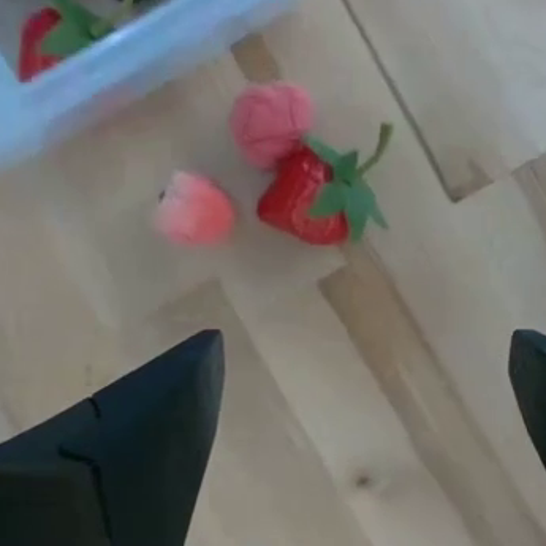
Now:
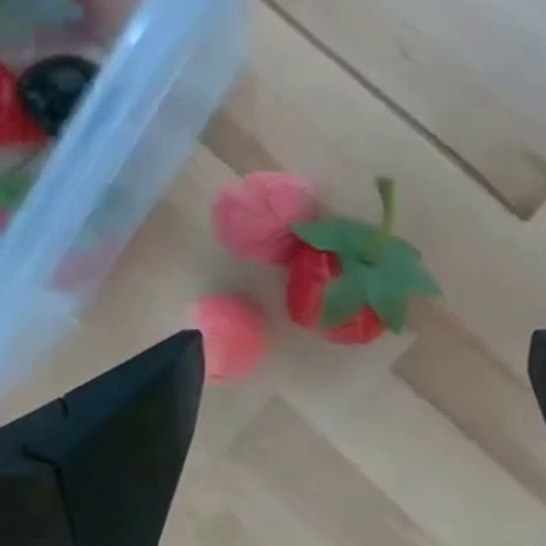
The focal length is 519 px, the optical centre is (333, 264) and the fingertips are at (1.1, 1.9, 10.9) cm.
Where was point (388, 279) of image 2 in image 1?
[357, 202]
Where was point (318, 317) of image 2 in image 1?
[306, 206]
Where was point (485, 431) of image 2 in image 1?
[378, 361]
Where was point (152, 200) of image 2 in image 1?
[161, 82]
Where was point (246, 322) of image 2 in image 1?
[225, 199]
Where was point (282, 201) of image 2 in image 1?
[301, 112]
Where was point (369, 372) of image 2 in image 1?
[299, 281]
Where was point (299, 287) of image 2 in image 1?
[291, 181]
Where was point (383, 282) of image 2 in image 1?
[354, 202]
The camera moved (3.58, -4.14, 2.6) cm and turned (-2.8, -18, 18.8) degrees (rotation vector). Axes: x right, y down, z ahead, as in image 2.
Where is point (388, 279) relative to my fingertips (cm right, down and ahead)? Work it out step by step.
In image 1: (357, 202)
Lens distortion: small
Without the rotation = (357, 202) rotated by (2.8, 18, -18.8) degrees = (498, 139)
Shift in y = 139 − 279 = -140 px
Pixels from centre = 139 − 264 = -125 px
Depth = (focal length × move down − pixels from centre × move ahead) / shift = (519 × (-4.14) − (-125) × 2.6) / (-140) = (-2148.66 − (-325)) / (-140) = -1823.66 / (-140) = 13.0 cm
Right of the camera = (x − centre x) × depth / focal length = (388 − 333) × 13.0 / 519 = 1.4 cm
Down from the camera = (y − centre y) × depth / focal length = (279 − 264) × 13.0 / 519 = 0.4 cm
From the fingertips = (right, down, depth) − fingertips = (1.4, 0.4, 13.0) − (1.1, 1.9, 10.9) = (0.3, -1.5, 2.1) cm
Between the fingers? no
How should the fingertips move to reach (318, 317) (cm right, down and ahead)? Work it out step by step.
In image 1: (306, 206)
Lens distortion: small
Without the rotation = (306, 206) rotated by (2.8, 18, -18.8) degrees = (447, 163)
Shift in y = 163 − 317 = -154 px
Pixels from centre = 163 − 264 = -101 px
Depth = (focal length × move down − pixels from centre × move ahead) / shift = (519 × (-4.14) − (-101) × 2.6) / (-154) = (-2148.66 − (-262.6)) / (-154) = -1886.06 / (-154) = 12.2 cm
Right of the camera = (x − centre x) × depth / focal length = (318 − 333) × 12.2 / 519 = -0.4 cm
Down from the camera = (y − centre y) × depth / focal length = (317 − 264) × 12.2 / 519 = 1.2 cm
From the fingertips = (right, down, depth) − fingertips = (-0.4, 1.2, 12.2) − (1.1, 1.9, 10.9) = (-1.5, -0.7, 1.3) cm
Between the fingers? no
